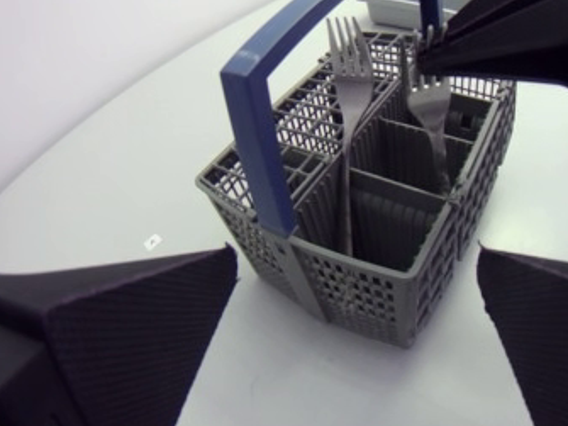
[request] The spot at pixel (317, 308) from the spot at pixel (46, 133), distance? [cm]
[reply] 59.1 cm
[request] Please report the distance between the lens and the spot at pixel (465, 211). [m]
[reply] 0.204 m
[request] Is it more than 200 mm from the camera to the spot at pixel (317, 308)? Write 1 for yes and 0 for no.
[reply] 1
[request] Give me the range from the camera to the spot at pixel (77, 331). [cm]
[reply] 4.9 cm
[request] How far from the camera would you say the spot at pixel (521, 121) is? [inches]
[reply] 14.2 in
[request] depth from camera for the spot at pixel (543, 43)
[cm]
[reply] 10.5 cm
